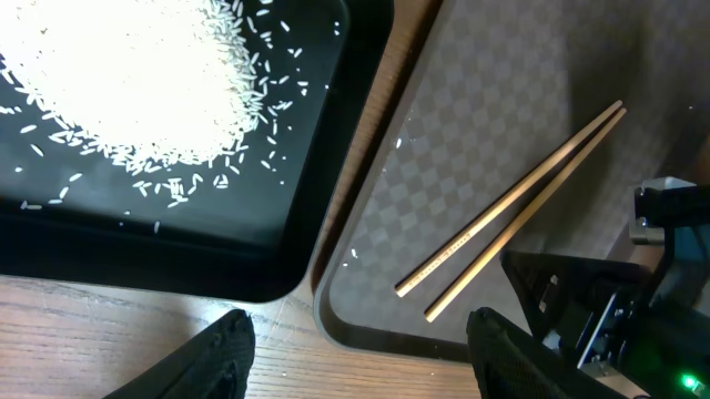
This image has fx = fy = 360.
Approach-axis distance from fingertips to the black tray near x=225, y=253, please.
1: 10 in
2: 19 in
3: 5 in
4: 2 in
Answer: 3
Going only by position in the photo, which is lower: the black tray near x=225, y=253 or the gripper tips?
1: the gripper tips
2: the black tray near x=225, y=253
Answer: 1
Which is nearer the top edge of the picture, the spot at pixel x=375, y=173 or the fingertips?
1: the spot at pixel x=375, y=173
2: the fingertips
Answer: 1
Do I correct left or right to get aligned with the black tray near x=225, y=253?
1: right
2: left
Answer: 2
